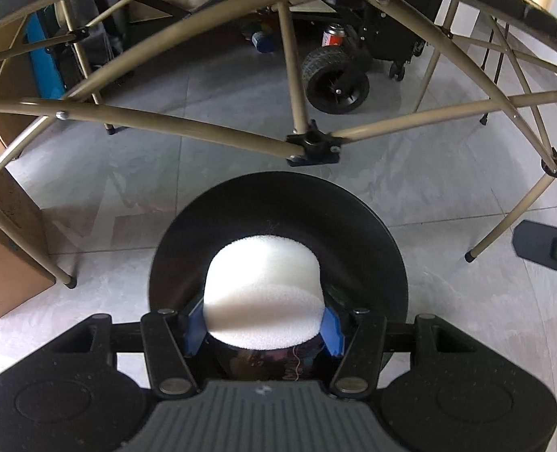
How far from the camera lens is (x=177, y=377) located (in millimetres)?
61

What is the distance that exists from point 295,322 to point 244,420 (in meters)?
0.075

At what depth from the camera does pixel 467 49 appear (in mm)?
1187

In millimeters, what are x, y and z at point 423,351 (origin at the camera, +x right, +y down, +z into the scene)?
(40, 34, 71)

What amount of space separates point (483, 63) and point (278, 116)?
121.1 centimetres

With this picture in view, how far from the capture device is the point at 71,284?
47.1 cm

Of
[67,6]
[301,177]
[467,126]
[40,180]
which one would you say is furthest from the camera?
[467,126]

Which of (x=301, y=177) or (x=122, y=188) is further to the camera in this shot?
(x=122, y=188)

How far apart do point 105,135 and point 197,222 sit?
0.605 meters

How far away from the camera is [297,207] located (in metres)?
0.325

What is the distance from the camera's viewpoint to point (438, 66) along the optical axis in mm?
1018

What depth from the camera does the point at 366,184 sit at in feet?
2.137

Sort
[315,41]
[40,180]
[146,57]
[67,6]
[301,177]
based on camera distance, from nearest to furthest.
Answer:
[146,57] < [301,177] < [67,6] < [40,180] < [315,41]

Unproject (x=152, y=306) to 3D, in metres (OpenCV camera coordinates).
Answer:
(-0.100, 0.065, 0.221)

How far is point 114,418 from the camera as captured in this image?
0.043m

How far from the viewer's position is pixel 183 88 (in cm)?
79.5

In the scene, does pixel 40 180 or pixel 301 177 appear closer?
pixel 301 177

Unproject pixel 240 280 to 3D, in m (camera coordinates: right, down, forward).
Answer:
(-0.015, 0.022, 0.118)

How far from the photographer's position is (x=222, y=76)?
0.830 meters

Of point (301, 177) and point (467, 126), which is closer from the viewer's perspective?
point (301, 177)

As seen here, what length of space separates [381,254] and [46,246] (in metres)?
0.638

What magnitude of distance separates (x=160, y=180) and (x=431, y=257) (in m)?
0.603

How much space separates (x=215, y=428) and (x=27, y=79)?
1.040 m
